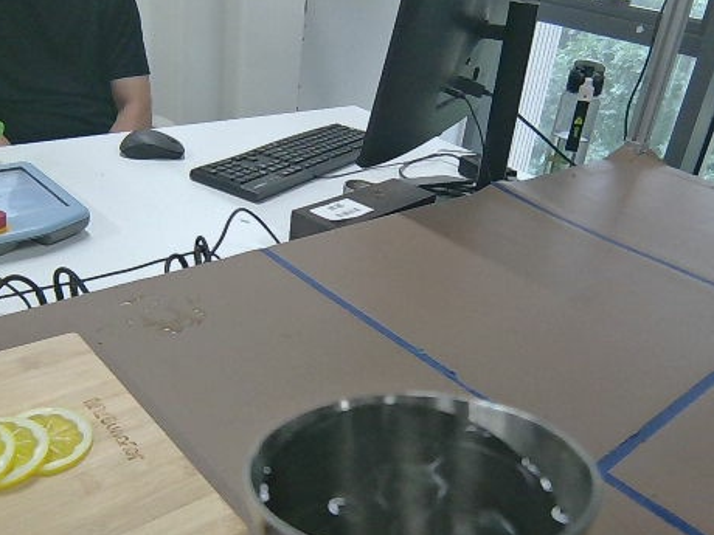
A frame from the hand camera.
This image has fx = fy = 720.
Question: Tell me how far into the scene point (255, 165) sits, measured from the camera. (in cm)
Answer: I'd say 122.5 centimeters.

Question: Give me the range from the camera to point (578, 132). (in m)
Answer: Depth: 1.253 meters.

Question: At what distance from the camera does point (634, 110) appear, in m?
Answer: Maybe 1.214 meters.

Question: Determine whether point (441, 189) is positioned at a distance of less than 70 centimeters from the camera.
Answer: no

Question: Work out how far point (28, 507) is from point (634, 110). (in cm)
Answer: Close to 111.5 centimeters.

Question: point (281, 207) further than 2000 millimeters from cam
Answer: no

